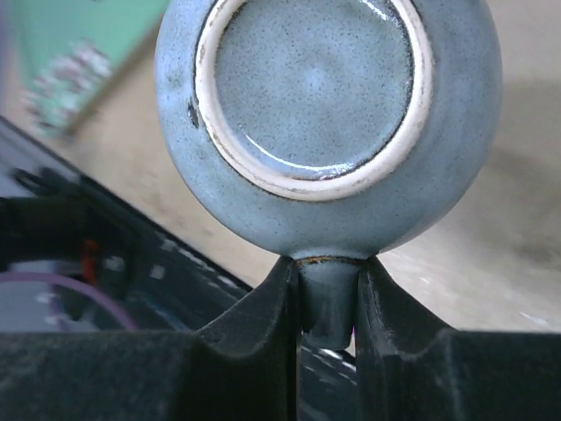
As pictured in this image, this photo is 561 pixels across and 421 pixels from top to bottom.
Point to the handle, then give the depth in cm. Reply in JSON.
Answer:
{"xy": [326, 304], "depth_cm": 11.3}

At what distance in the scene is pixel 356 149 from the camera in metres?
0.10

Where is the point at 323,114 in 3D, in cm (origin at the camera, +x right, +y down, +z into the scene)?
(1.0, -2.1, 9.6)

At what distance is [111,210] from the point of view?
0.44m

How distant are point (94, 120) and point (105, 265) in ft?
0.49

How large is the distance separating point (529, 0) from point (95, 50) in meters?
0.40

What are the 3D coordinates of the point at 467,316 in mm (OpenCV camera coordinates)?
(101, 58, 222)

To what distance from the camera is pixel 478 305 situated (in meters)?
0.22

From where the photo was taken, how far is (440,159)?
3.76 inches

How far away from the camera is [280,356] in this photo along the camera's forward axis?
0.07m

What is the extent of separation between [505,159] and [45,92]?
506mm

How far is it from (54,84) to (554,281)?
527mm

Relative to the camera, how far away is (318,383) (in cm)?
28.4

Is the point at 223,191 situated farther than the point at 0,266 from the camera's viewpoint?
No

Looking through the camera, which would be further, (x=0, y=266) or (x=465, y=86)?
(x=0, y=266)

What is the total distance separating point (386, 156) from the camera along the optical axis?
0.304 ft

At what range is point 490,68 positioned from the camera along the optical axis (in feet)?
0.31

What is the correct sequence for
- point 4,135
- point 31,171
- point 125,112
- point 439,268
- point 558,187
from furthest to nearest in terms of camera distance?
point 4,135
point 31,171
point 125,112
point 439,268
point 558,187
